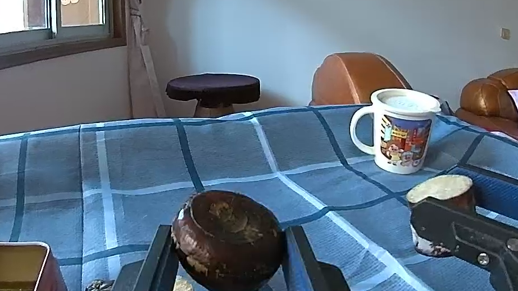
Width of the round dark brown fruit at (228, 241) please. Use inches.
1.4
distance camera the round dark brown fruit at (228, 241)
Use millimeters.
102
